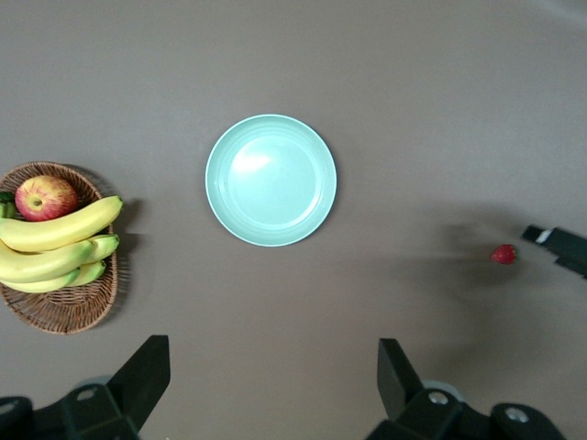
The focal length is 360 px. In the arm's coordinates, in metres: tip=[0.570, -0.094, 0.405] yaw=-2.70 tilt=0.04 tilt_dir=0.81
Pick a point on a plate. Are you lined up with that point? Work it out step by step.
Plate: pixel (270, 169)
Going straight down, the gripper lands at: (299, 238)
Gap right in the image: about -0.043 m
Gap up in the image: about 0.108 m
Image right, in the arm's axes = (cos(yaw), sin(yaw)) = (cos(-2.70), sin(-2.70)) = (-0.904, -0.427)
Image up, in the arm's axes = (-sin(yaw), cos(yaw)) = (0.427, -0.904)
Move = gap right * image right + gap up * image up = -0.043 * (-0.904, -0.427) + 0.108 * (0.427, -0.904) = (0.085, -0.079) m
Target = tip + move = (0.570, -0.094) + (0.085, -0.079) = (0.655, -0.173) m
Distance to move = sqrt(0.085^2 + (-0.079)^2) = 0.116 m
Lined up (within 0.02 m)? 0.116 >= 0.02, so no
